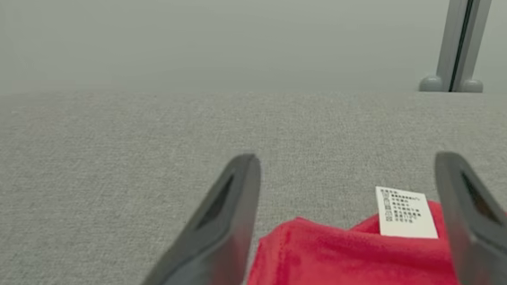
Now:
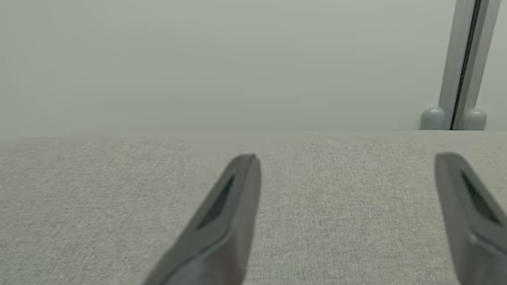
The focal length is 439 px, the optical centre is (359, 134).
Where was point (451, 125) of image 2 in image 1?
[450, 88]
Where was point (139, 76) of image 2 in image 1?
[147, 40]
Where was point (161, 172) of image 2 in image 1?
[169, 120]
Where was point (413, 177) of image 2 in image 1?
[401, 128]
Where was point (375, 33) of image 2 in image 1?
[375, 1]
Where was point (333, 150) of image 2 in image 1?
[328, 104]
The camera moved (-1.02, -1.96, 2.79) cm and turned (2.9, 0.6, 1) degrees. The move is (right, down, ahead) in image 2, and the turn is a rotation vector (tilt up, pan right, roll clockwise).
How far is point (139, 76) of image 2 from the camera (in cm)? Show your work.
Match in image 1: (147, 40)
Lens distortion: small
Corrected for the turn = (147, 40) rotated by (-2.9, -0.6, -1) degrees = (142, 66)
Disparity in y = 66 − 76 = -10 px
Pixels from centre = 66 − 134 = -68 px
Depth = (focal length × move down − pixels from centre × move ahead) ÷ disparity = (439 × (-1.96) − (-68) × 2.79) ÷ (-10) = (-860.44 − (-189.72)) ÷ (-10) = -670.72 ÷ (-10) = 67.1 cm
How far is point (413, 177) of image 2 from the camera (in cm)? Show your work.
Match in image 1: (401, 128)
Lens distortion: small
Corrected for the turn = (401, 128) rotated by (-2.9, -0.6, -1) degrees = (396, 150)
Disparity in y = 150 − 177 = -27 px
Pixels from centre = 150 − 134 = 16 px
Depth = (focal length × move down − pixels from centre × move ahead) ÷ disparity = (439 × (-1.96) − 16 × 2.79) ÷ (-27) = (-860.44 − 44.64) ÷ (-27) = -905.08 ÷ (-27) = 33.5 cm
